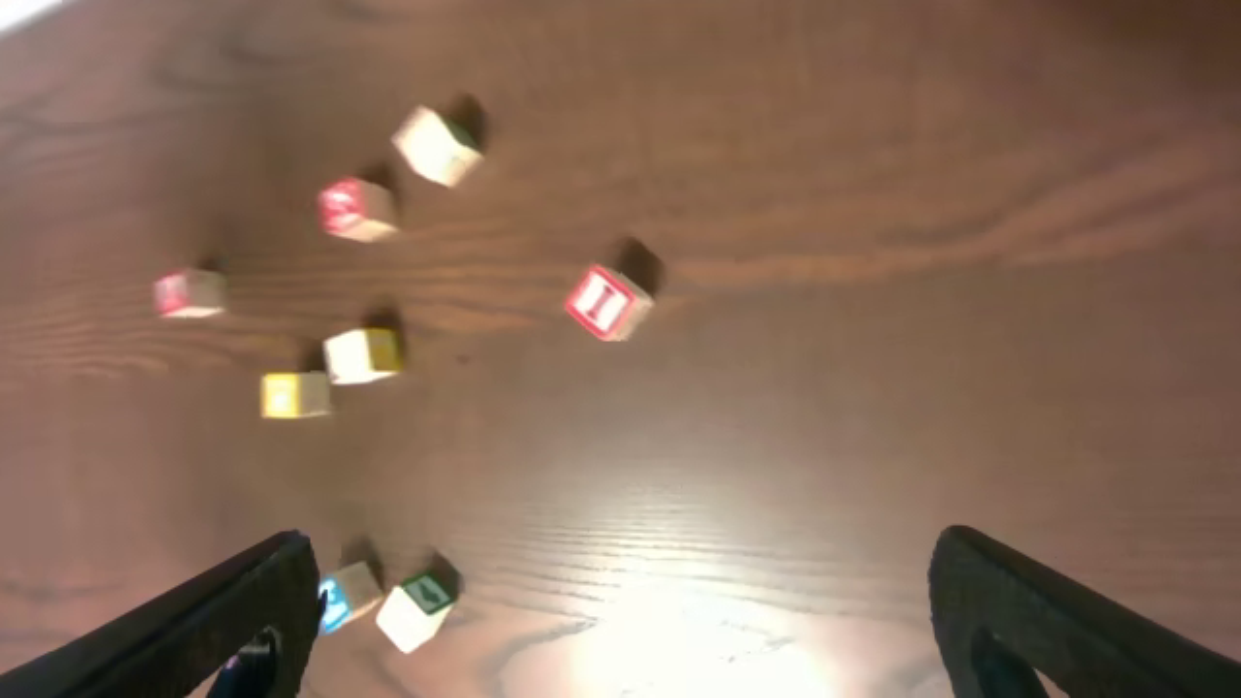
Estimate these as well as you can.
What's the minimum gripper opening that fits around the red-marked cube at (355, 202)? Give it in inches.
about 1.8 inches
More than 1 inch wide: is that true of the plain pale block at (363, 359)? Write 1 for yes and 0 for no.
1
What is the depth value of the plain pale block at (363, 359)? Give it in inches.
about 15.6 inches
